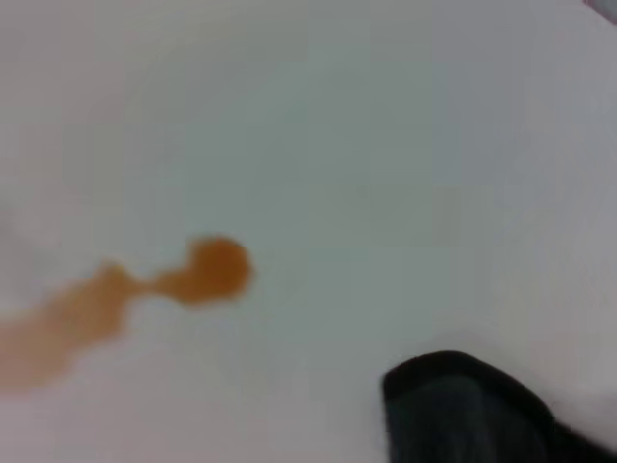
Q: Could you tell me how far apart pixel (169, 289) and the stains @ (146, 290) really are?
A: 0.4 in
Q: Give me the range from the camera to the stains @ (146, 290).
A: 9.8 in
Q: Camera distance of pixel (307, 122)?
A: 11.5 in
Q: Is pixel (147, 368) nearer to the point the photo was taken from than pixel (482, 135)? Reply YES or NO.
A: YES
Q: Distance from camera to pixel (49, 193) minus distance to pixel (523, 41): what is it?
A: -2.3 in
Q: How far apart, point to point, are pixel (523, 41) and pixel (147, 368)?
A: 10.1 in
